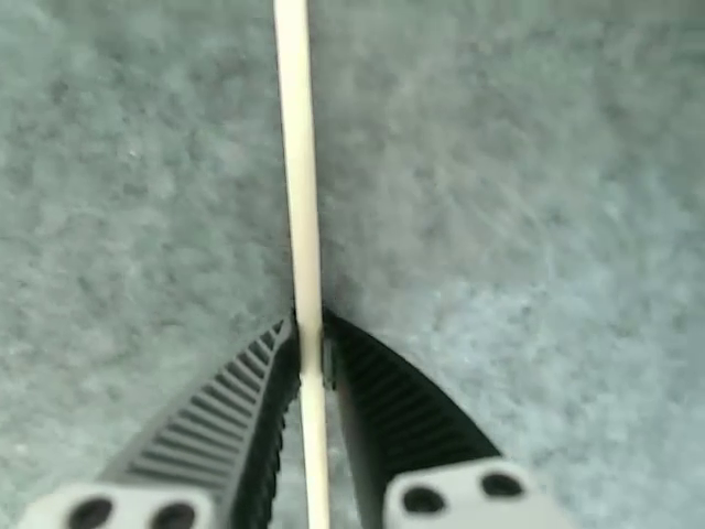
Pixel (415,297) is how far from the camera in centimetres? 11.4 cm
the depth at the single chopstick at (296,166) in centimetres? 10.3 cm
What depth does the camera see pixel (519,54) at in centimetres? 9.4 cm
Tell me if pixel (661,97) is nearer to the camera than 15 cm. Yes
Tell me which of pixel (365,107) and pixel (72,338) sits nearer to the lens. Pixel (365,107)
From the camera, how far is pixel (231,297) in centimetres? 11.6 cm
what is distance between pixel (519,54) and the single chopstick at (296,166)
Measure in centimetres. 4.8 cm
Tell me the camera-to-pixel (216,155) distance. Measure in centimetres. 10.3 cm
